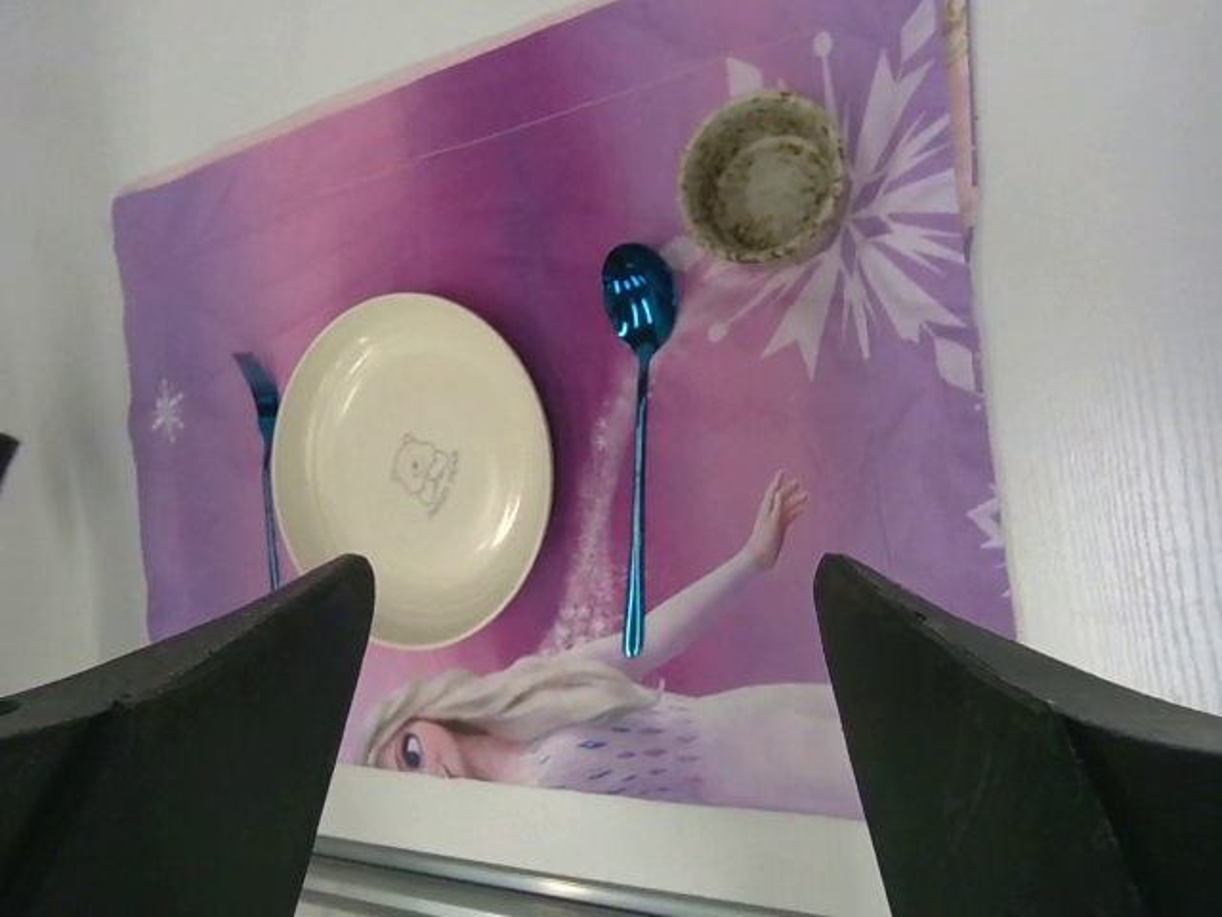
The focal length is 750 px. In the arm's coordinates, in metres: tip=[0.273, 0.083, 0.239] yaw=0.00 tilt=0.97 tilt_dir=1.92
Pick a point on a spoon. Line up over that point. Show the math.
Spoon: pixel (638, 281)
Going straight down, the gripper lands at: (810, 515)
Error right in the image ≈ -0.075 m
Error up in the image ≈ 0.110 m
Image right, in the arm's axes = (cos(yaw), sin(yaw)) = (cos(0.00), sin(0.00)) = (1.000, 0.000)
Image up, in the arm's axes = (-sin(yaw), cos(yaw)) = (0.000, 1.000)
Move = error right × image right + error up × image up = -0.075 × (1.000, 0.000) + 0.110 × (0.000, 1.000) = (-0.075, 0.110) m
New position = tip + move = (0.273, 0.083) + (-0.075, 0.110) = (0.198, 0.193) m
Distance to move = √((-0.075)² + 0.110²) = 0.133 m
Lined up before moving (within 0.02 m)? 0.133 ≥ 0.02, so no
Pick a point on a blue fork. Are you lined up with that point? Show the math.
Blue fork: pixel (264, 392)
Going straight down, the gripper lands at: (810, 515)
Error right in the image ≈ -0.357 m
Error up in the image ≈ 0.072 m
Image right, in the arm's axes = (cos(yaw), sin(yaw)) = (cos(0.00), sin(0.00)) = (1.000, 0.000)
Image up, in the arm's axes = (-sin(yaw), cos(yaw)) = (0.000, 1.000)
Move = error right × image right + error up × image up = -0.357 × (1.000, 0.000) + 0.072 × (0.000, 1.000) = (-0.357, 0.072) m
New position = tip + move = (0.273, 0.083) + (-0.357, 0.072) = (-0.084, 0.155) m
Distance to move = √((-0.357)² + 0.072²) = 0.364 m
Lined up (within 0.02 m)? 0.364 ≥ 0.02, so no
